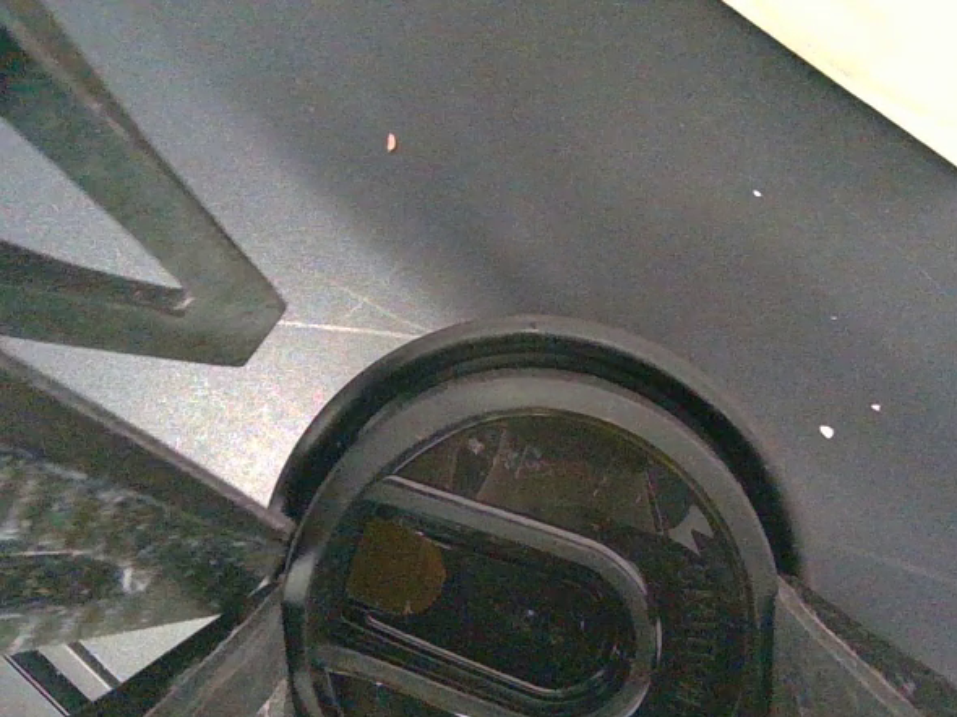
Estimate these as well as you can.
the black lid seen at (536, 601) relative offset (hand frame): 1 millimeter to the right; 6 millimeters up; 4 millimeters back
